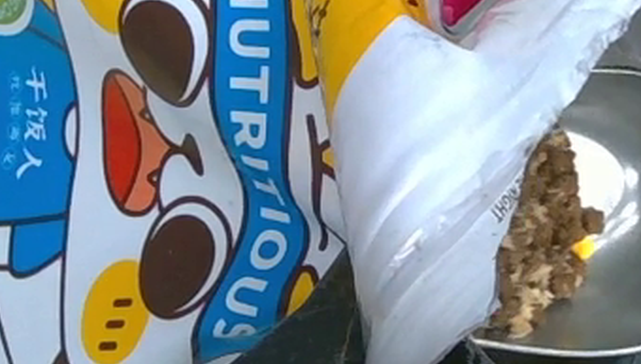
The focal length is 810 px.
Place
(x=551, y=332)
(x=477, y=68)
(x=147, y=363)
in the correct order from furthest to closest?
(x=551, y=332)
(x=147, y=363)
(x=477, y=68)

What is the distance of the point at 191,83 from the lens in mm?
165

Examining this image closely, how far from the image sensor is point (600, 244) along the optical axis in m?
0.239

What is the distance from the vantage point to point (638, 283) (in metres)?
0.231

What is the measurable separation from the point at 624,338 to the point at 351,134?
0.487ft

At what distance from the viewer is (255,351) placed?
3.77 inches

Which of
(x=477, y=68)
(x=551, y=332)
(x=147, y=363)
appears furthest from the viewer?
(x=551, y=332)

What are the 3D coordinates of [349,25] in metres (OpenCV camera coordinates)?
(0.004, -0.022, 0.114)

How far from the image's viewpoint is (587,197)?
237 mm

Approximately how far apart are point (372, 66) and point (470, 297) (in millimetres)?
33

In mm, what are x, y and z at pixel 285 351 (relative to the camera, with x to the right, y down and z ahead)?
(-4, 19, 95)

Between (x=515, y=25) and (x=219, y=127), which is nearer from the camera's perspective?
(x=515, y=25)

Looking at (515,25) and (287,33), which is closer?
(515,25)

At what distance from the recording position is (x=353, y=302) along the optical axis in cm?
11.0

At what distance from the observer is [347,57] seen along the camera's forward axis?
11.2 centimetres

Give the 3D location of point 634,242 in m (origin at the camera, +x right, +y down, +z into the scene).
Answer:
(0.095, 0.018, 0.237)

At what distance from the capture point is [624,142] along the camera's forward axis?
0.236 m

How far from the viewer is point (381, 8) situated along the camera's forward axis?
11.4 centimetres

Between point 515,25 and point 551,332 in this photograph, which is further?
point 551,332

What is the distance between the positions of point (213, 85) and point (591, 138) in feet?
0.422

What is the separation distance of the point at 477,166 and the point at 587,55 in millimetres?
32

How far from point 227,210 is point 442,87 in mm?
73

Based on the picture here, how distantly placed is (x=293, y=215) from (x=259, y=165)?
1.2 cm
